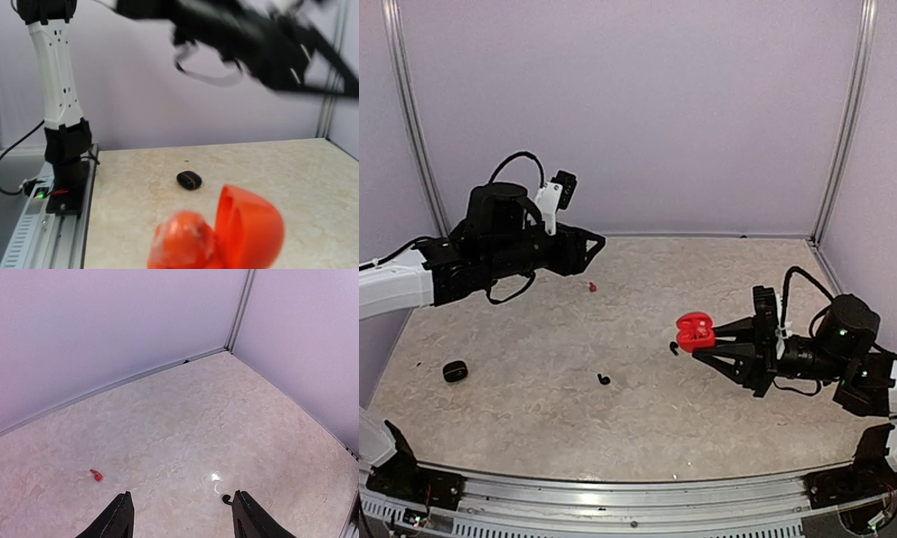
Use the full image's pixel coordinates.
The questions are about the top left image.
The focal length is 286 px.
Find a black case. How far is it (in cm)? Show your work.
Pixel: (189, 180)
Endpoints: (178, 173), (200, 187)
Apparent size = sqrt((200 - 178)^2 + (187 - 173)^2) = 26 px
Real size ≈ 5.5 cm
Distance = focal length * real size / apparent size = 286 * 5.5 / 26 = 60.5 cm
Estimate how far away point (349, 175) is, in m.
0.66
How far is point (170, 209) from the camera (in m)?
0.54
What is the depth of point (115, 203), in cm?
55.0
